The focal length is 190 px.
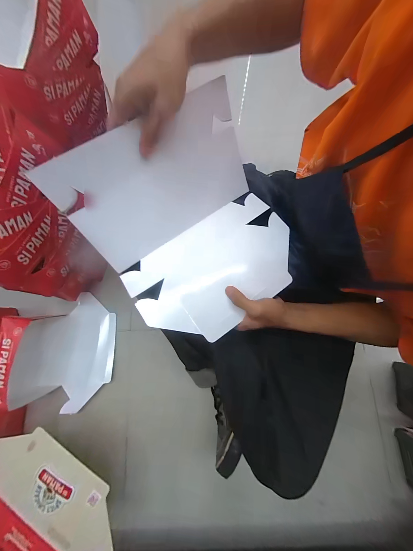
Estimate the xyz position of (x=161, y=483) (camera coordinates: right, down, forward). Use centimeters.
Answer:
(-11.0, 51.1, 46.3)

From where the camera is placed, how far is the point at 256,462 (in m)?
0.282

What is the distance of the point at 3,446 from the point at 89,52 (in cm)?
73.7

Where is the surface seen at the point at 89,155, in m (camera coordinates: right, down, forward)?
(-0.147, -0.150, 0.236)

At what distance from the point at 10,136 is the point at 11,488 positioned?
21.96 inches

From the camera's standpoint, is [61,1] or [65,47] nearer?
[61,1]

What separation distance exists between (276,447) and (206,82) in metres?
0.540

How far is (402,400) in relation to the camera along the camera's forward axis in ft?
1.500

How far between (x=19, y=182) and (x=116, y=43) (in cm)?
38.2

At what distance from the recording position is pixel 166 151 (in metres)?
0.284

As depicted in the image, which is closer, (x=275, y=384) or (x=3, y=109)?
(x=3, y=109)

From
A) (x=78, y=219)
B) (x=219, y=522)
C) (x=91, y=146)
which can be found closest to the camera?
(x=91, y=146)

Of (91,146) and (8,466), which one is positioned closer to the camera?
(91,146)

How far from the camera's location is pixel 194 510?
1.388ft

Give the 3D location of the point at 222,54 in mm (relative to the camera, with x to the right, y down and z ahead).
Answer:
(20, -289, 247)

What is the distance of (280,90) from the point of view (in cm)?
34.5

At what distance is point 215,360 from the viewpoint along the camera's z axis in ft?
1.455

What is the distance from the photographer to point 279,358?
456mm

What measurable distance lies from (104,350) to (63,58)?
582 millimetres

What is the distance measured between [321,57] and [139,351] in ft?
2.079

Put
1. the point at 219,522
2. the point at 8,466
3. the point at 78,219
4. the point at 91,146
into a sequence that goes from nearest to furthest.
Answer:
the point at 91,146, the point at 78,219, the point at 8,466, the point at 219,522

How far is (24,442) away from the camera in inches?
13.19

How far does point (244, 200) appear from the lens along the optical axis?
36.9cm
